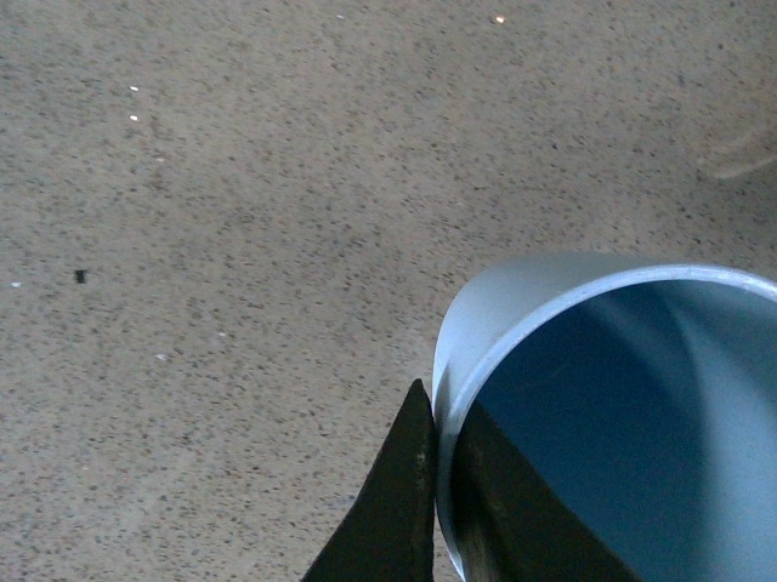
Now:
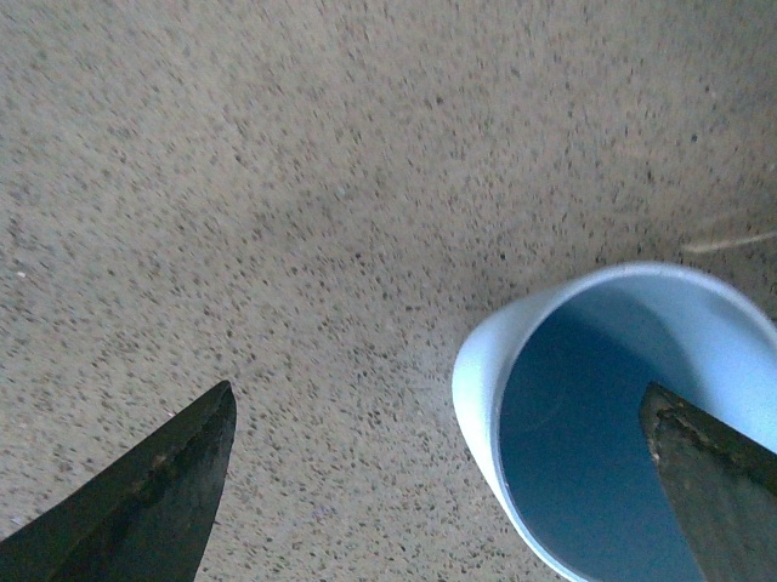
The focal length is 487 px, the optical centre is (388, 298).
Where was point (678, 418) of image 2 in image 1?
on the gripper
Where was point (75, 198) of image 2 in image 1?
[203, 99]
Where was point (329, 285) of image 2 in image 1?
[411, 168]
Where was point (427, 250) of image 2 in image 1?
[491, 140]
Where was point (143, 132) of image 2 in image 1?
[257, 45]
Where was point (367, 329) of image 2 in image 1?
[442, 204]
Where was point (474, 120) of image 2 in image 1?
[529, 33]
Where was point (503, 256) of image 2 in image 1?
[554, 145]
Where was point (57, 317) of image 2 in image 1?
[191, 194]
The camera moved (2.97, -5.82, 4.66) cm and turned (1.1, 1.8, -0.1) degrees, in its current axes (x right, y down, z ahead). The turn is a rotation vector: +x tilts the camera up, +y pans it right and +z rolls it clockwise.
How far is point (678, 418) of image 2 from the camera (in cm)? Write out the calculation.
Match in image 1: it moves with the camera, so can't triangulate
Depth ≈ 8.9 cm
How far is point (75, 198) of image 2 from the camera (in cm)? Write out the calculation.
Match in image 1: (203, 99)
Lens distortion: small
With the camera's turn undone = (203, 99) rotated by (-1.1, -1.8, 0.1) degrees = (187, 107)
Shift in x = 187 − 75 = 112 px
Pixels from centre = 187 − 388 = -201 px
Depth = (focal length × move right − pixels from centre × move ahead) ÷ shift = (487 × 2.97 − (-201) × 4.66) ÷ 112 = (1446.39 − (-936.66)) ÷ 112 = 2383.05 ÷ 112 = 21.3 cm
